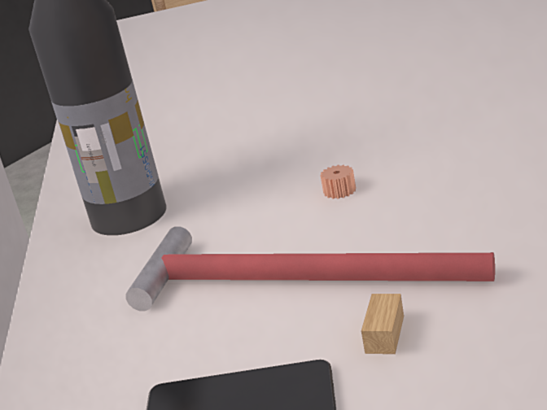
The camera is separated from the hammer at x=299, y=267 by 32.9 inches.
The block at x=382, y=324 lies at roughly 28.9 inches from the camera.
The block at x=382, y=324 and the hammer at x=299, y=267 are 5.0 inches apart.
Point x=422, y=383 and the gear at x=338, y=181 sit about 12.6 inches from each other.
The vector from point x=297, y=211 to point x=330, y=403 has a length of 12.7 inches.
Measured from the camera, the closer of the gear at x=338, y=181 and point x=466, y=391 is point x=466, y=391.
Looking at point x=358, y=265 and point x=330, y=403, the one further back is point x=358, y=265.
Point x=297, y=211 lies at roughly 38.3 inches from the camera.
